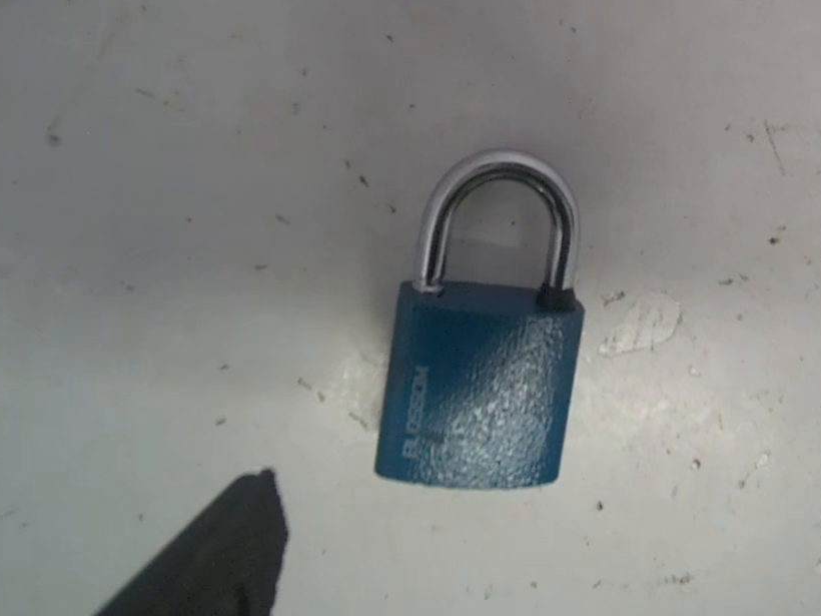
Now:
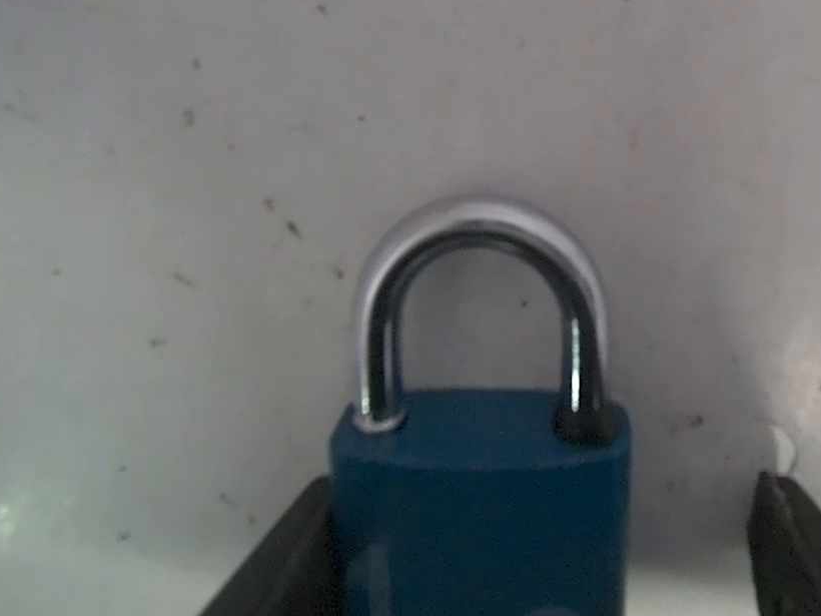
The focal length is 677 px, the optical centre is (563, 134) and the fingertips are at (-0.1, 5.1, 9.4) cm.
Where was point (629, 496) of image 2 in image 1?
[579, 348]
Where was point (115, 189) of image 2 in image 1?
[239, 157]
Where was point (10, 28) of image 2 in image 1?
[175, 49]
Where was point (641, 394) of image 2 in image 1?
[586, 281]
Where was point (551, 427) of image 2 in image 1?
[535, 300]
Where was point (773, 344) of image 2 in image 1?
[664, 241]
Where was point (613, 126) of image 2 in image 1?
[568, 107]
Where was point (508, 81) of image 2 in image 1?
[507, 81]
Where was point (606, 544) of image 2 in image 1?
[564, 376]
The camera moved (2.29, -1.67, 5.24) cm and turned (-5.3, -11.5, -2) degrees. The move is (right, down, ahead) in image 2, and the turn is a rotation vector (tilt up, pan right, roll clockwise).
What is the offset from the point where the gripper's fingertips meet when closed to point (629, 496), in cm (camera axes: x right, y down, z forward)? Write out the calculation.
In image 1: (579, 348)
Lens distortion: small
Corrected for the turn = (579, 348) rotated by (5.3, 11.5, 2) degrees = (709, 288)
Parallax in y = 288 − 496 = -208 px
Pixels from centre = 288 − 134 = 154 px
Depth = (focal length × move down − pixels from centre × move ahead) / parallax = (677 × (-1.67) − 154 × 5.24) / (-208) = (-1130.59 − 806.96) / (-208) = -1937.55 / (-208) = 9.3 cm
Right of the camera ≈ 0.9 cm
Down from the camera ≈ 4.7 cm
Offset = (right, down, depth) − fingertips = (0.9, 4.7, 9.3) − (-0.1, 5.1, 9.4) = (1.0, -0.4, -0.1) cm
If I closed now, would that point be between the fingertips? yes
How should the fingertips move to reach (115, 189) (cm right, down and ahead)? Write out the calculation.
In image 1: (239, 157)
Lens distortion: small
Corrected for the turn = (239, 157) rotated by (5.3, 11.5, 2) degrees = (393, 86)
Parallax in x = 393 − 115 = 278 px
Pixels from centre = 393 − 563 = -170 px
Depth = (focal length × move right − pixels from centre × move ahead) / parallax = (677 × 2.29 − (-170) × 5.24) / 278 = (1550.33 − (-890.8)) / 278 = 2441.13 / 278 = 8.8 cm
Right of the camera = (x − centre x) × depth / focal length = (115 − 563) × 8.8 / 677 = -5.8 cm
Down from the camera = (y − centre y) × depth / focal length = (189 − 134) × 8.8 / 677 = 0.7 cm
Offset = (right, down, depth) − fingertips = (-5.8, 0.7, 8.8) − (-0.1, 5.1, 9.4) = (-5.7, -4.4, -0.6) cm
If I closed now, would that point be between the fingertips? no
